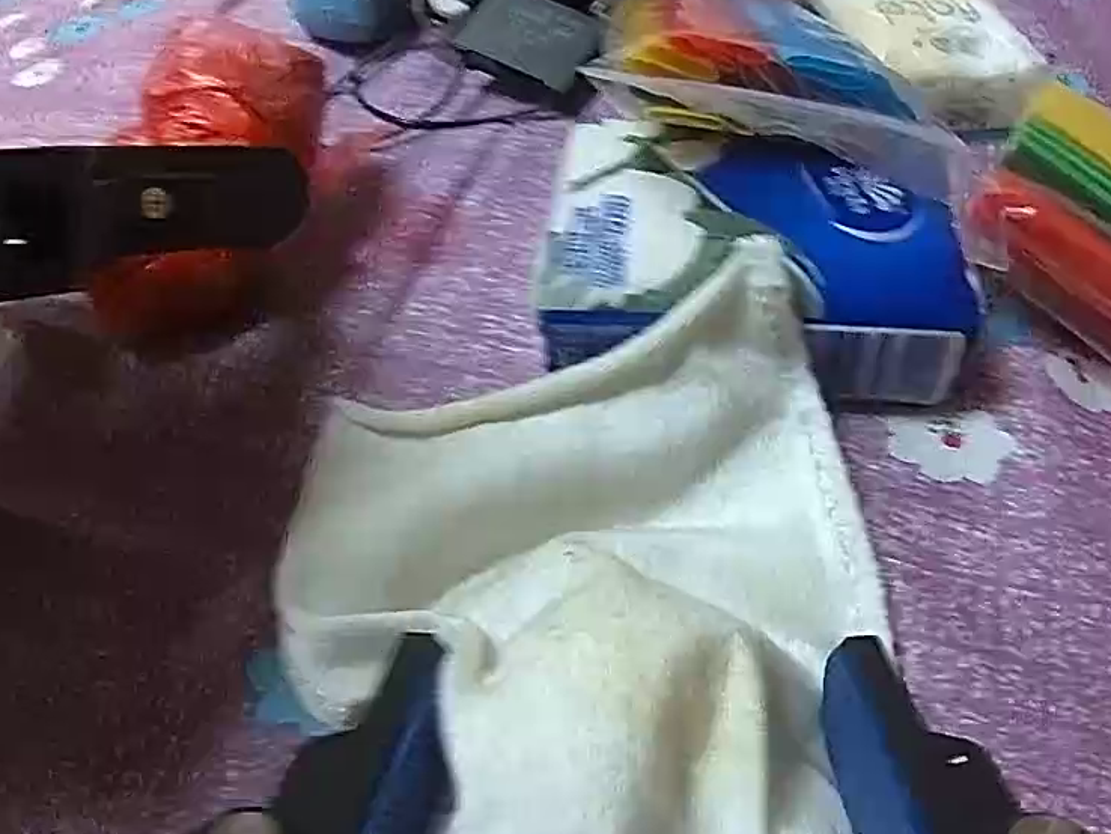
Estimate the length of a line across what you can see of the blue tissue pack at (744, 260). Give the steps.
Actual size: about 7.2 cm
Endpoints: (545, 238), (977, 287)
Size in pixels = sqrt((977 - 545)^2 + (287 - 238)^2) = 435 px
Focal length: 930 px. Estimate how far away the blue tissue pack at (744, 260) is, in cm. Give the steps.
Depth = focal length * actual size / size in pixels = 930 * 7.2 / 435 = 15.4 cm
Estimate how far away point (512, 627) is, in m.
0.116
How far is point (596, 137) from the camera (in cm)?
16.8
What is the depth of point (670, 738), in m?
0.101
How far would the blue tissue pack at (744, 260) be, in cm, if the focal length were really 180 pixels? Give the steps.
Depth = focal length * actual size / size in pixels = 180 * 7.2 / 435 = 3.0 cm
